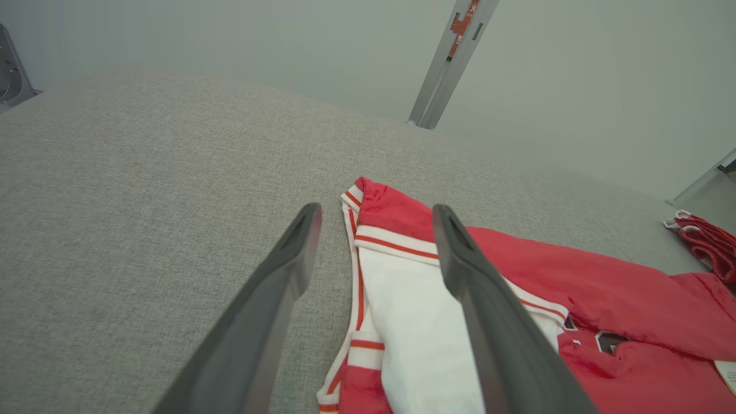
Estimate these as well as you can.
Operator: Which is closer: the point at (649, 228), the point at (76, 53)?
Robot: point at (649, 228)
Operator: What's the z-distance of the point at (176, 349) from the camera? (in inches) Number only.
Robot: 5.7
Operator: Give the 3D distance separating the point at (176, 349) and the point at (268, 360). (in inches) Number only.
Robot: 4.8
Operator: I want to know how far the point at (420, 23) is from the camera. (in inches) Number only.
Robot: 23.6
